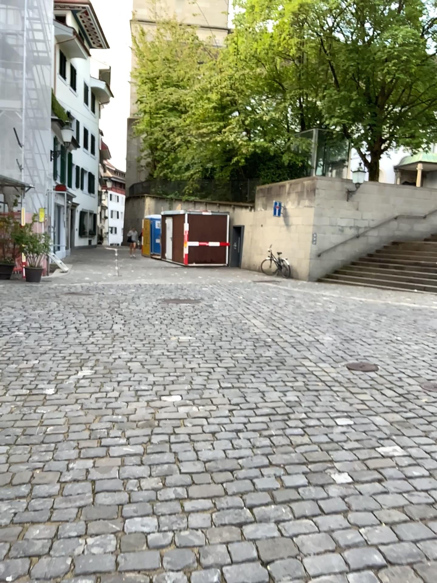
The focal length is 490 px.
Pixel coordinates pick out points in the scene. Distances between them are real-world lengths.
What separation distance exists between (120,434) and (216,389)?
113 centimetres

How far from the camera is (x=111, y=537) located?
211 cm

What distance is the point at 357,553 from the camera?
202cm

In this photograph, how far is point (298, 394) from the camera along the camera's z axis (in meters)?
3.99

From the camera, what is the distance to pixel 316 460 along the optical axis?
2.81 m

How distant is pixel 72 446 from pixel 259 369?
218 centimetres

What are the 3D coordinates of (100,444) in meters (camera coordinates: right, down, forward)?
(-0.73, 0.94, 2.98)

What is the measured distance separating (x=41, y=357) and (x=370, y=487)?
3.46 meters

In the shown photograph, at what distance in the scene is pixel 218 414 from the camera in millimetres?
3512

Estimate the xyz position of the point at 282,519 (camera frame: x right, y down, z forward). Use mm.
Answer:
(289, 1055, 2244)

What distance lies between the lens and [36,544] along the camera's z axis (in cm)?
205

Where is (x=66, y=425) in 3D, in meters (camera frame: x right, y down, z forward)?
(-1.02, 0.90, 3.24)

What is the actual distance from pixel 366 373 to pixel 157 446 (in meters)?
2.41

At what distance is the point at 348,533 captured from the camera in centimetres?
215

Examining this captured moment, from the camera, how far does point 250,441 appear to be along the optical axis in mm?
3061

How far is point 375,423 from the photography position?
133 inches
